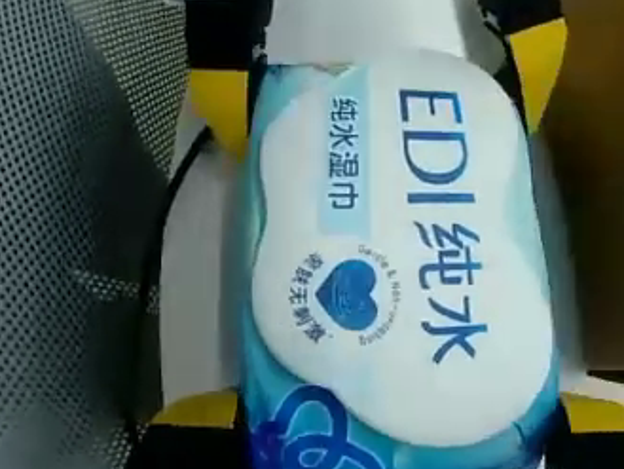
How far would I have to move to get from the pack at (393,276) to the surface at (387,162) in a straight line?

2.9 centimeters

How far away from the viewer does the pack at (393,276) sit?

9.0 centimeters

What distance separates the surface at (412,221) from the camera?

9.3 centimeters

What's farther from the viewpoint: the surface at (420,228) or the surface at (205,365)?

the surface at (205,365)

